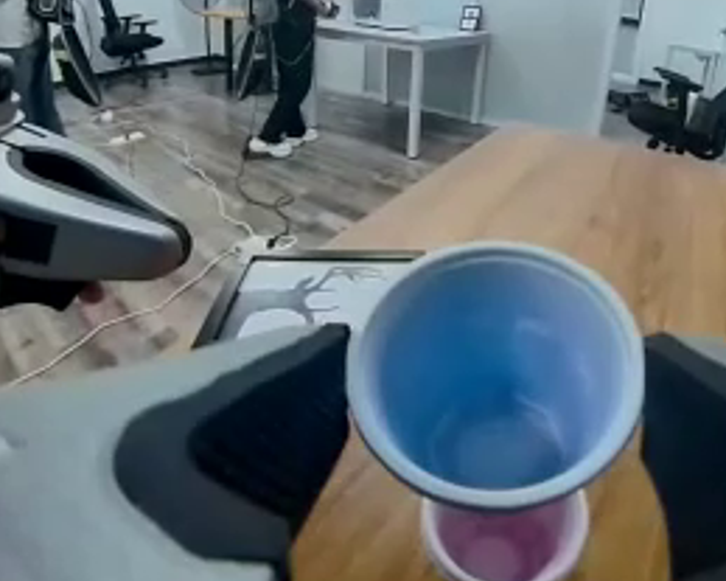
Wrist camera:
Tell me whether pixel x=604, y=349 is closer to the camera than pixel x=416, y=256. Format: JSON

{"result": true}

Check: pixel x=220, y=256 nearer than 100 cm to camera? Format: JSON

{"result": false}

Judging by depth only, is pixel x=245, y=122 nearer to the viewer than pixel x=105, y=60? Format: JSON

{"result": true}

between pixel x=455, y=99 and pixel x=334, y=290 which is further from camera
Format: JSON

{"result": "pixel x=455, y=99"}

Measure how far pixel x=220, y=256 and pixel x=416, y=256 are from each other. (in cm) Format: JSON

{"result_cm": 151}

